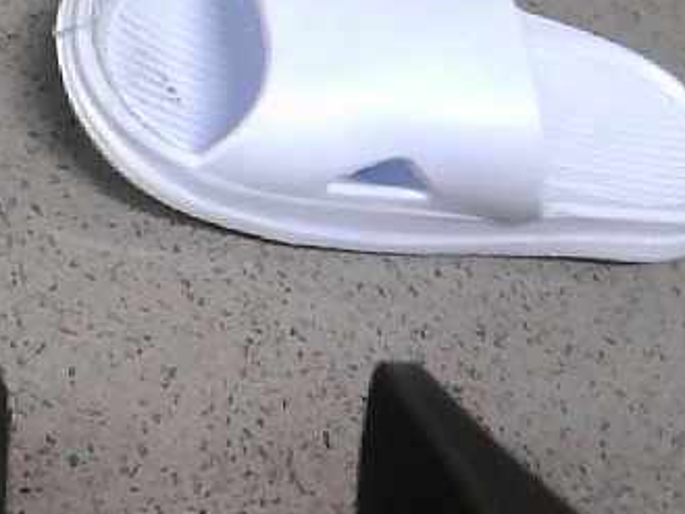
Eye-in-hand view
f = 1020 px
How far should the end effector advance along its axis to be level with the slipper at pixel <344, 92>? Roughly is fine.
about 15 centimeters
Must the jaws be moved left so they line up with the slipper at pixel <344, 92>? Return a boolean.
false
